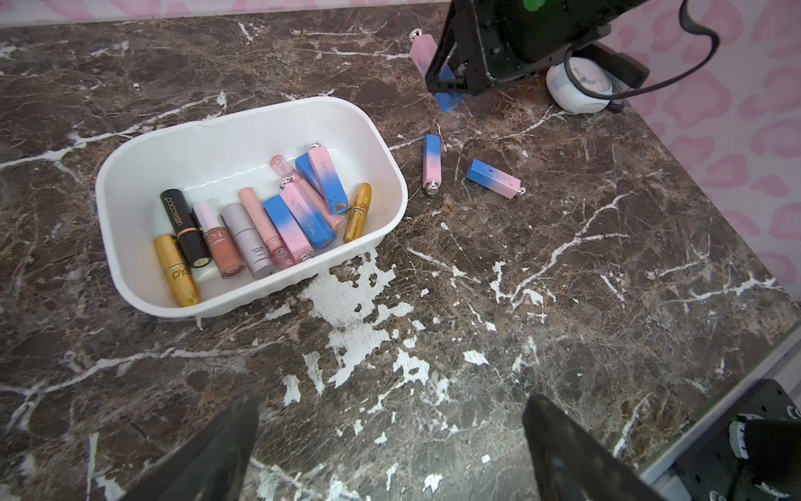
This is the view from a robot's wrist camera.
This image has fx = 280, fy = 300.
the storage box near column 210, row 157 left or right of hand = left
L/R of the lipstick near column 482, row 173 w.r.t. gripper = right
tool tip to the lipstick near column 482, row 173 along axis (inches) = 12.1
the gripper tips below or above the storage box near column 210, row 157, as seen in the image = below
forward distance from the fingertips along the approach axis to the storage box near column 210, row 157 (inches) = 9.3
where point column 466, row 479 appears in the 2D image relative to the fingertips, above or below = below
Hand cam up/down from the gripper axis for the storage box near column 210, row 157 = up
